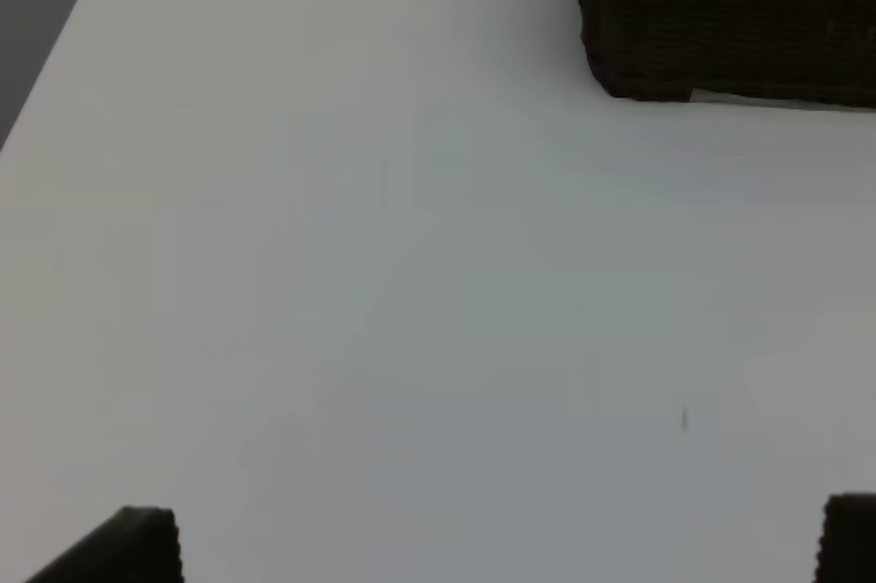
Tell me which way, left or right, the TCP should go for the dark basket located at (754, 16). right
For pointing straight at the dark basket located at (754, 16), is the needed shift up or down in the camera frame? up
